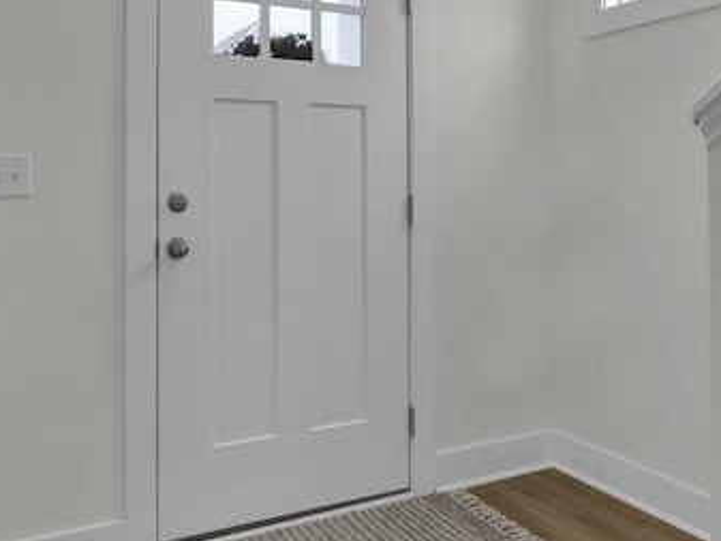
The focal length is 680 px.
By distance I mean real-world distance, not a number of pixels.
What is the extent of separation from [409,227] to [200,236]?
774 mm

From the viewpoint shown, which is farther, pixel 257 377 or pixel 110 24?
pixel 257 377

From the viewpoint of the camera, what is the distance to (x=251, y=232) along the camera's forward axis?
7.00 ft

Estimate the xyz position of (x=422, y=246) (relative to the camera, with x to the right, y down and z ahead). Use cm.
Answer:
(21, -9, 246)

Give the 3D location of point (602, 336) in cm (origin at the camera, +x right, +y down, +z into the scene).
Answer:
(85, 22, 260)

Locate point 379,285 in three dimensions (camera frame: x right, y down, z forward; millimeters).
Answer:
(58, 44, 2397)

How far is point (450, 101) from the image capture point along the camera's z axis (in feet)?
8.17

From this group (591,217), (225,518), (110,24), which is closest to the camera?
(110,24)

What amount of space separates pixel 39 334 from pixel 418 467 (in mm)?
1368

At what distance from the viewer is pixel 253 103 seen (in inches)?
82.4

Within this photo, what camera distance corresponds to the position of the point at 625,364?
99.5 inches

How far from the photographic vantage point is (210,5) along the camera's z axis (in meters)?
1.98

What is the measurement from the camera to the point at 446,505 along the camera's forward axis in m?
2.44

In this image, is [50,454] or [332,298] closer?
[50,454]

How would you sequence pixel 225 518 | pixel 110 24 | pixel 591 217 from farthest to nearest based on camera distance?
pixel 591 217 > pixel 225 518 > pixel 110 24

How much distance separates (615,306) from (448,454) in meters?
0.79

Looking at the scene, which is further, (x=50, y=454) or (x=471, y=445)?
(x=471, y=445)

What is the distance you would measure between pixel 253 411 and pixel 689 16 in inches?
72.7

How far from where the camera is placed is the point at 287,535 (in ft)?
7.21

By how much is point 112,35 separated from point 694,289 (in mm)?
1936

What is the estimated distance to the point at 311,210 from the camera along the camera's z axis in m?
2.24

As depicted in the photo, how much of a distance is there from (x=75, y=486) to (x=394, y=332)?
1.13 meters

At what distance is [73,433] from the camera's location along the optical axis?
1.90 m
